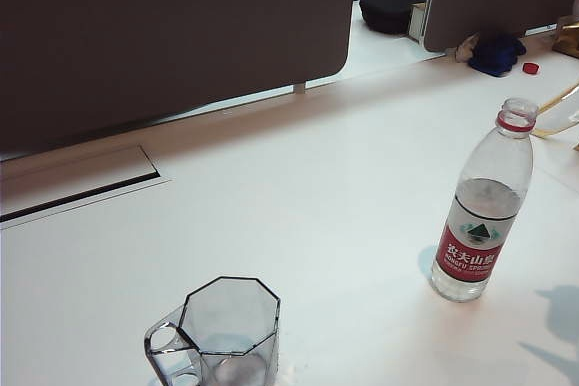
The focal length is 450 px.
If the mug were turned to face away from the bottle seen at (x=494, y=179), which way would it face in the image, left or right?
left
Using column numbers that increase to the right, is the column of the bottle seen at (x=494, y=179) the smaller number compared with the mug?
no
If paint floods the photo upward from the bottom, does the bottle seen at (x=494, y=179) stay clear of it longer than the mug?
yes
